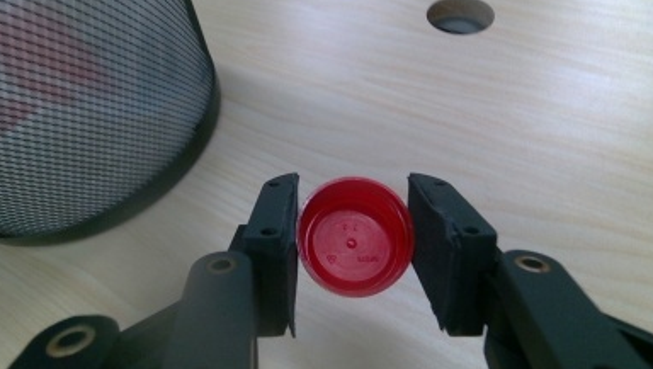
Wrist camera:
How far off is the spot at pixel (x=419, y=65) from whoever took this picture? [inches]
10.3in
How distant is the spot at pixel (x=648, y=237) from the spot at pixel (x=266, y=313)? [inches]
7.8in
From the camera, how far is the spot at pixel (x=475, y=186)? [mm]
204mm
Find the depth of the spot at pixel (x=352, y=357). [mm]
163mm
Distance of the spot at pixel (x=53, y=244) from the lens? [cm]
21.1cm
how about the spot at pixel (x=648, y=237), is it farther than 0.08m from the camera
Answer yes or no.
Yes
